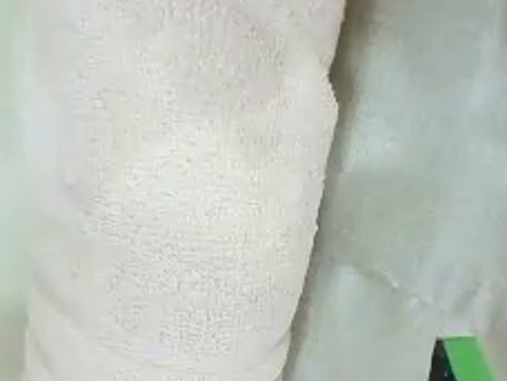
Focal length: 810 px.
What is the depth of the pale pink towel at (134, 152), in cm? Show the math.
Real size ≈ 6.8 cm
Edge pixels: (28, 143), (324, 169)
Size in the image = √((324 - 28)² + (169 - 143)²) = 297 px
Depth = focal length × real size / size in the image = 810 × 6.8 / 297 = 18.5 cm
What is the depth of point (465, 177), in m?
0.196
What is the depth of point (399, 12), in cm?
21.9
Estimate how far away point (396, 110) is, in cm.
22.3
